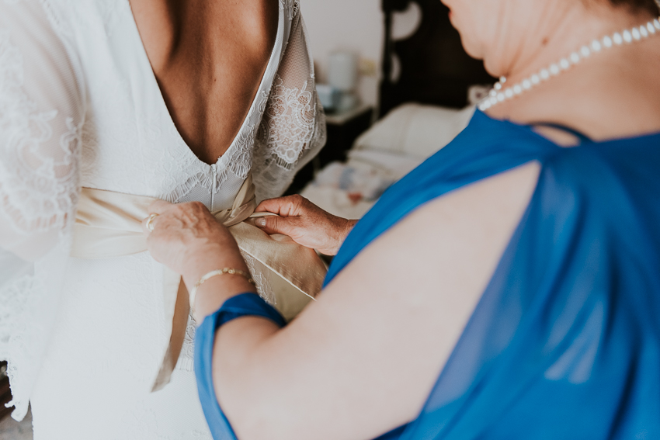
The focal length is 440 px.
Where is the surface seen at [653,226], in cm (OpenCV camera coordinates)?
(35, 1, 47)

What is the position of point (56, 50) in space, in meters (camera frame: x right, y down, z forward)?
(-0.33, -0.20, 0.52)

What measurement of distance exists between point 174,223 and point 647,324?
62 centimetres

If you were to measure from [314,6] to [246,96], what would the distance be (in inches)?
122

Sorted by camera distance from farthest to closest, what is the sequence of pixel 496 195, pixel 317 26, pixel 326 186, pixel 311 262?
pixel 317 26 → pixel 326 186 → pixel 311 262 → pixel 496 195

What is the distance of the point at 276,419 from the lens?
1.60 feet

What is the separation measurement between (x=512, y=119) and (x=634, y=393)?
36 centimetres

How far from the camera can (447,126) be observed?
115 inches

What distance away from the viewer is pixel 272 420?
49 centimetres

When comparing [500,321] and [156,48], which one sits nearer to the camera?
[500,321]

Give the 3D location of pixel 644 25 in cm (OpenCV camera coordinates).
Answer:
(38, -24, 53)

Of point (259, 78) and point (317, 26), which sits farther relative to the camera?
point (317, 26)

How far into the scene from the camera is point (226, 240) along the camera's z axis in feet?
2.09

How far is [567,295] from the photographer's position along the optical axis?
46cm

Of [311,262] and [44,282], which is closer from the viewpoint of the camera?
[44,282]

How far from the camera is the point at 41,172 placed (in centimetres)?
53

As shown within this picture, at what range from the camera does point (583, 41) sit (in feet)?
1.69

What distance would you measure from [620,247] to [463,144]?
0.67 ft

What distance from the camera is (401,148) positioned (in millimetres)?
2982

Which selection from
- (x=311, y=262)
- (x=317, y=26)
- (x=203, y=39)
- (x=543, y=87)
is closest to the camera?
(x=543, y=87)

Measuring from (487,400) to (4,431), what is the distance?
170 cm

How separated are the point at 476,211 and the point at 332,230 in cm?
52

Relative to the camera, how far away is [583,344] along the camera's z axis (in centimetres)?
48
